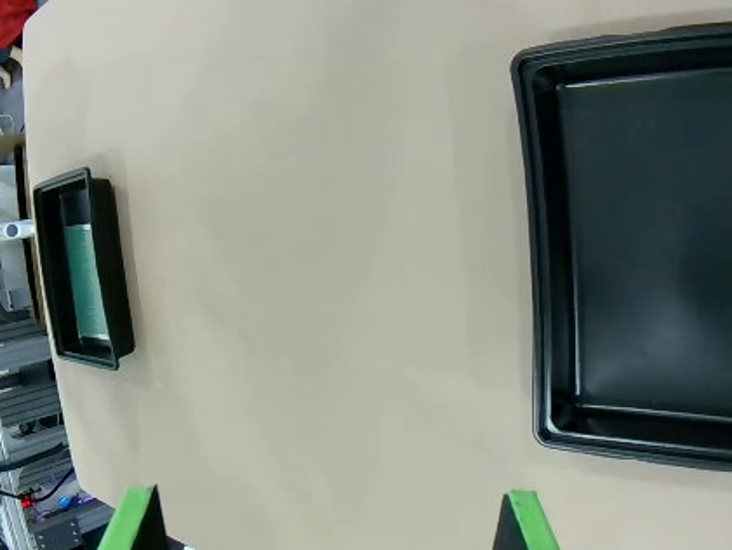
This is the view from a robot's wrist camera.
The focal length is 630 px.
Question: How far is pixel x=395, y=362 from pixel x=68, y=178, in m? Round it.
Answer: 0.37 m

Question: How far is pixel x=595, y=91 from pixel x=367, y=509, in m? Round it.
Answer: 0.30 m

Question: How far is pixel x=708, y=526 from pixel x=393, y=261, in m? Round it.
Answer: 0.23 m

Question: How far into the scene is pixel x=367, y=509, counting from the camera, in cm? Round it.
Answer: 41 cm

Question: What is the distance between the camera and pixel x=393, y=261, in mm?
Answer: 372 mm

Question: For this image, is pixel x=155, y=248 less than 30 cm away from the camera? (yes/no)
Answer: no

